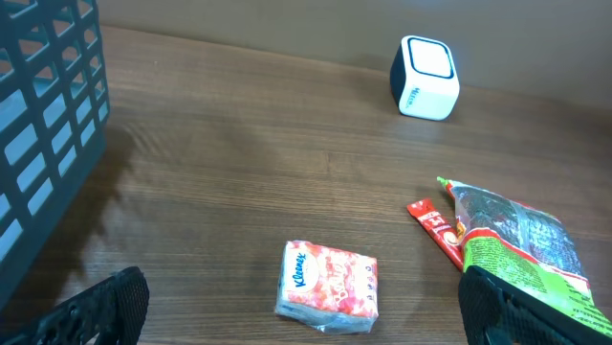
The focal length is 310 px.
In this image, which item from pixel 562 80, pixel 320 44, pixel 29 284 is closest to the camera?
pixel 29 284

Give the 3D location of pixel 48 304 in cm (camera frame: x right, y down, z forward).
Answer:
(-17.2, 8.7, 20.5)

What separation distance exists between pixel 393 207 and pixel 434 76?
0.812ft

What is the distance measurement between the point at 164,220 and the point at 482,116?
1.758ft

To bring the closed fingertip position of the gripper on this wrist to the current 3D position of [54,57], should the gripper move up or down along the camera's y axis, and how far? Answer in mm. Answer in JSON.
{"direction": "up", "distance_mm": 108}

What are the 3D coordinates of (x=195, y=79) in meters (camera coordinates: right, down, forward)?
(-0.164, -0.138, 0.455)

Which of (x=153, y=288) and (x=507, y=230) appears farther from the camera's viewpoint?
(x=507, y=230)

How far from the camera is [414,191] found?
36.4 centimetres

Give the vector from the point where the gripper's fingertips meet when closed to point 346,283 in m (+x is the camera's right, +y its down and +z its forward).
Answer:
(0.030, 0.047, 0.133)

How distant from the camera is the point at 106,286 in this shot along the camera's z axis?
0.078m

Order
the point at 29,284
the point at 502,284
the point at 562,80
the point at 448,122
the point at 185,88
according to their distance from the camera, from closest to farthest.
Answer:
1. the point at 502,284
2. the point at 29,284
3. the point at 185,88
4. the point at 448,122
5. the point at 562,80

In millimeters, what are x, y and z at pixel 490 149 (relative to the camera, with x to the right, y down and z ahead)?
(278, -37, 469)

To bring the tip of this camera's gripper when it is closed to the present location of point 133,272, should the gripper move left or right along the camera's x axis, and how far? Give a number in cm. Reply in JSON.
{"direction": "left", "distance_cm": 4.9}

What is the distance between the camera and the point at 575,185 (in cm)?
44.0

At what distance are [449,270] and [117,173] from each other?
33.0cm

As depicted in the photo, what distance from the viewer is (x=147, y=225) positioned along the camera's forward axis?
0.861 feet

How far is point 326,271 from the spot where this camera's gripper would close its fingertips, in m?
0.143

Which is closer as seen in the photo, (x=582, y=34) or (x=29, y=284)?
(x=29, y=284)

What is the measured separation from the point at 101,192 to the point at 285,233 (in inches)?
6.68

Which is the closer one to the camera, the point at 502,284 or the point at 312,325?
the point at 502,284

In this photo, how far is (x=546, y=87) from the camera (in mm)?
653

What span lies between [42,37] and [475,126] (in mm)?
551

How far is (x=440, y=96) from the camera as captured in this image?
1.543 ft

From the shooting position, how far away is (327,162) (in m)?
0.371

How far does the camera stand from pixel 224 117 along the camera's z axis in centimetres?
39.8

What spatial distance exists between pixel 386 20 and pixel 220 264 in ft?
1.653

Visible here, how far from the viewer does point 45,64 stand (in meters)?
0.187
